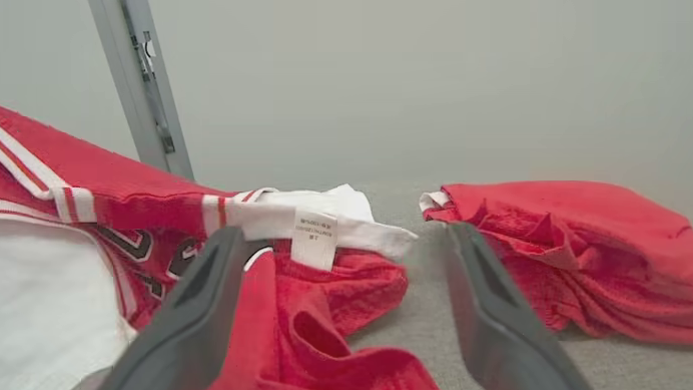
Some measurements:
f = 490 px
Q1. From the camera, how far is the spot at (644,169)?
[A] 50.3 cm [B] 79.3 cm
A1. [B] 79.3 cm

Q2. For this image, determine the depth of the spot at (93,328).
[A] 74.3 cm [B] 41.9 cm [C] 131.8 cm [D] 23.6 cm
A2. [D] 23.6 cm

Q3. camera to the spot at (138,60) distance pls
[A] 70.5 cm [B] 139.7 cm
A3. [A] 70.5 cm

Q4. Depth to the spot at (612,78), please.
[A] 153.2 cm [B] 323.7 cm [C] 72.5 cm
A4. [C] 72.5 cm

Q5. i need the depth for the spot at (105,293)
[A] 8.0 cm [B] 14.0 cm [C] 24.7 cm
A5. [C] 24.7 cm

